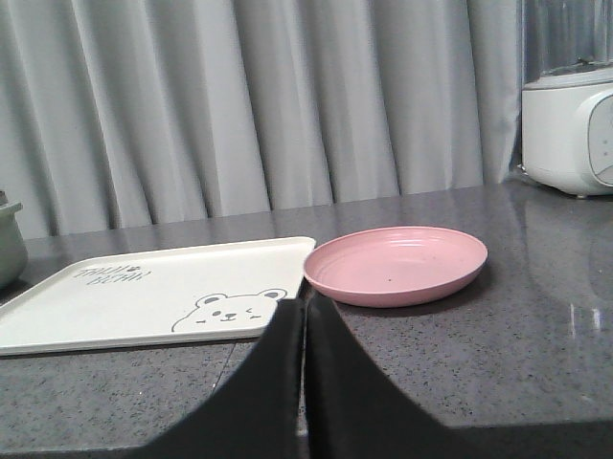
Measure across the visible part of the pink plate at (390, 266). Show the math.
Real span ≈ 18.5 cm
Edges: (304, 271), (483, 262)
Span in the image = √((483 − 304)² + (271 − 262)²) = 179 px
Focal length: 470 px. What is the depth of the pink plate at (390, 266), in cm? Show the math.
Distance = focal length × real span / span in the image = 470 × 18.5 / 179 = 48.6 cm
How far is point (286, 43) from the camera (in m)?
0.86
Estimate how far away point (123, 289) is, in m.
0.61
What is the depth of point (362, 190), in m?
0.92
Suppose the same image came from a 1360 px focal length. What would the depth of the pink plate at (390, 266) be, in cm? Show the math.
Distance = focal length × real span / span in the image = 1360 × 18.5 / 179 = 140.6 cm
